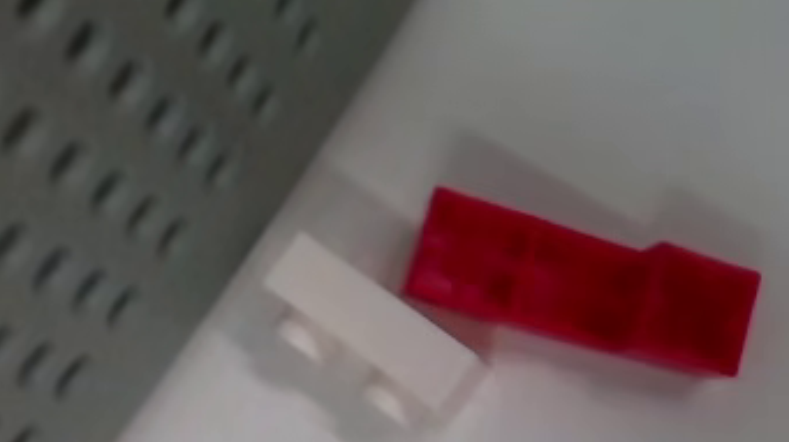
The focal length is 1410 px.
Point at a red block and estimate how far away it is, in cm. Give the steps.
Position in the image: (584, 285)
Opposite edges: (417, 241), (748, 328)
Span in the image = sqrt((748 - 417)^2 + (328 - 241)^2) = 342 px
Physical span ≈ 4.7 cm
Depth = focal length * physical span / span in the image = 1410 * 4.7 / 342 = 19.4 cm
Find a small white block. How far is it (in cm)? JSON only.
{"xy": [375, 341], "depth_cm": 19.1}
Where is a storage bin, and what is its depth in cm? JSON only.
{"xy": [63, 40], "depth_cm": 13.1}
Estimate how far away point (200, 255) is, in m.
0.18
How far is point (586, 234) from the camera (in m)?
0.20
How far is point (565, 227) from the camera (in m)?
0.20
